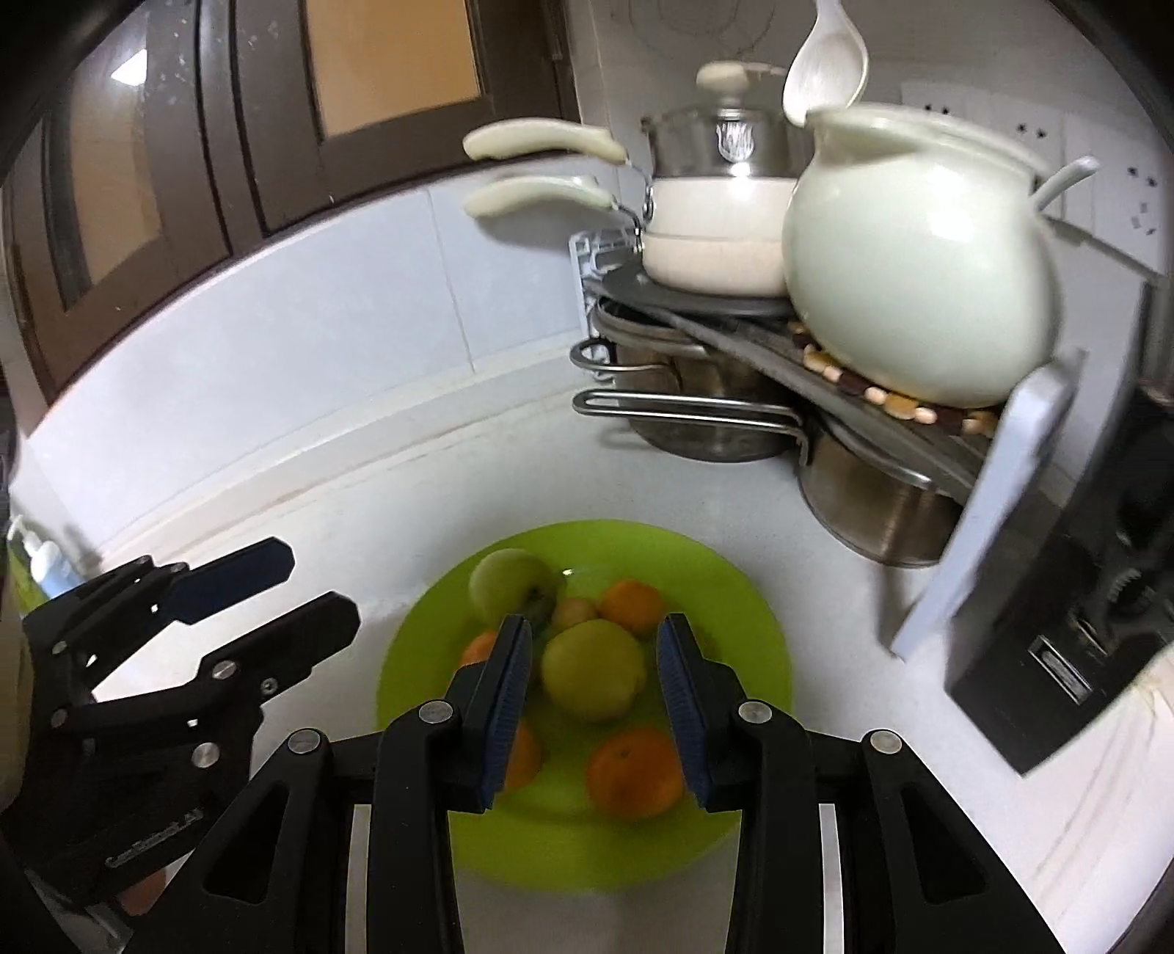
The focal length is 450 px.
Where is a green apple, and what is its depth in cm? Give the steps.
Position in the image: (511, 581)
Edge pixels: (469, 580), (555, 599)
Size in the image = sqrt((555 - 469)^2 + (599 - 580)^2) = 88 px
Real size ≈ 4.8 cm
Distance = focal length * real size / size in the image = 450 * 4.8 / 88 = 24.5 cm
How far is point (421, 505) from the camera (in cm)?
36.6
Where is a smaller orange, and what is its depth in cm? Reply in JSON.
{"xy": [523, 766], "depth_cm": 17.6}
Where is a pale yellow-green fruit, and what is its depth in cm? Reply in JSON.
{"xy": [593, 667], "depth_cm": 18.9}
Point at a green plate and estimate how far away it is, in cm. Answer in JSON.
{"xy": [544, 836], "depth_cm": 16.0}
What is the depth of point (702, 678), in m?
0.090
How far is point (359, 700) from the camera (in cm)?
23.1
